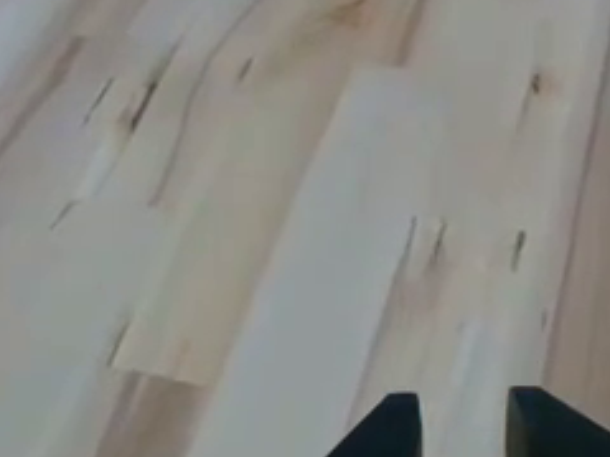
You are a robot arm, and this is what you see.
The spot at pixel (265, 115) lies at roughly 33.5cm from the camera.
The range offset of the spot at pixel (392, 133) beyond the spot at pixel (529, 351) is 7.0cm.
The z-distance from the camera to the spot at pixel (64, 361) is 27.7cm.
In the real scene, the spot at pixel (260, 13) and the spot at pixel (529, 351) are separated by 20.7cm, point to point.
